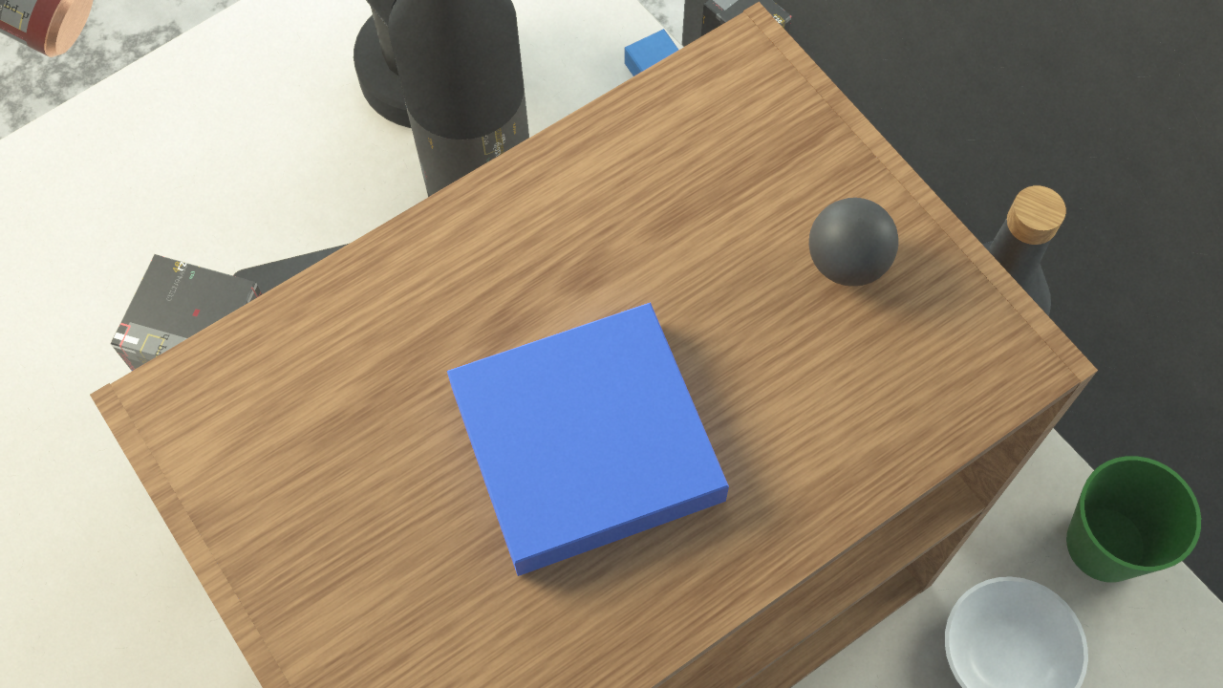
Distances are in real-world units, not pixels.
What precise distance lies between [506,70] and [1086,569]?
0.549 metres

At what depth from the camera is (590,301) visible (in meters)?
0.695

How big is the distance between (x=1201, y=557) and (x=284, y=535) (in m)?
1.213

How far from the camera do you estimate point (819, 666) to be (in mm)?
1012

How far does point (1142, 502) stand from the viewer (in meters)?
1.034

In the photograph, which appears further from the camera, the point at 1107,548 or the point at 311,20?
the point at 311,20

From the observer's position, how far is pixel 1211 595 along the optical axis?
1035 mm

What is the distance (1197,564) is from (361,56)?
3.458 ft

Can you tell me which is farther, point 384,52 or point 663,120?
point 384,52

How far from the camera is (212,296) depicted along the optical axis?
0.921 m

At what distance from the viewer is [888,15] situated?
1438 mm

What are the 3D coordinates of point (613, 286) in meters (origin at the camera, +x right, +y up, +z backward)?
(0.001, 0.029, -0.699)

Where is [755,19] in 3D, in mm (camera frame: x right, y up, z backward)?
(78, 175, -764)

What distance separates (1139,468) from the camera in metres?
1.006

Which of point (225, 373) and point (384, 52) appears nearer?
point (225, 373)

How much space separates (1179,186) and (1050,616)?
0.426 meters

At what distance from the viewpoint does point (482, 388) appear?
652 millimetres

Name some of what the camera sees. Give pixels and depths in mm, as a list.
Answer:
- ball (853, 242): 663 mm
- cup (1132, 520): 1053 mm
